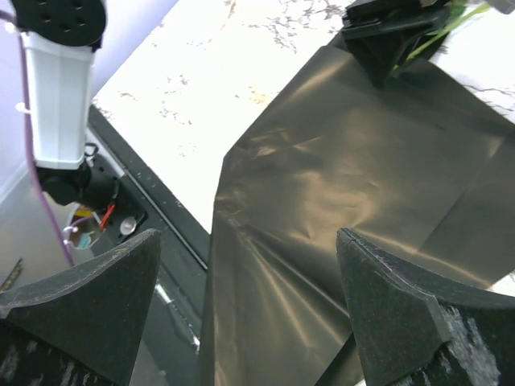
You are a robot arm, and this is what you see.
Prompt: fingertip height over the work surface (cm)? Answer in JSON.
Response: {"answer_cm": 23.4}

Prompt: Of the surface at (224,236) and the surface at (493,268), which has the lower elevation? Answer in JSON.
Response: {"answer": "surface at (493,268)"}

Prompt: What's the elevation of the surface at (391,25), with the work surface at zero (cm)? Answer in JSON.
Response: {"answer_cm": 12.7}

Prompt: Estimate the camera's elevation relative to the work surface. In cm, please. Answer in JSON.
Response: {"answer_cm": 36.6}

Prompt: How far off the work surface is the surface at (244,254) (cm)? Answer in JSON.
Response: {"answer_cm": 1.8}

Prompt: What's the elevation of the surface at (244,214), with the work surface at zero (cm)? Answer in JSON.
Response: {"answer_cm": 1.7}

